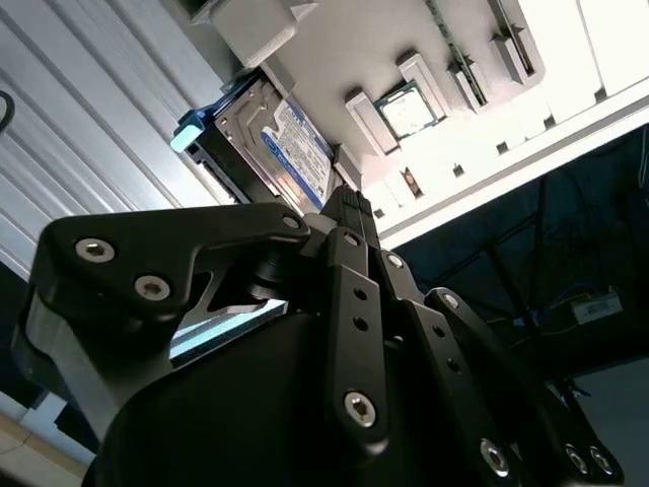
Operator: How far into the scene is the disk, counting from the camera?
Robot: around 22.7 cm
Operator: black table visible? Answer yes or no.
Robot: no
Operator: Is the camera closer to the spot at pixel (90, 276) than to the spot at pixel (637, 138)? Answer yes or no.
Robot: yes
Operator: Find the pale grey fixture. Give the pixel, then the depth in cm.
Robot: (345, 52), 29.9 cm
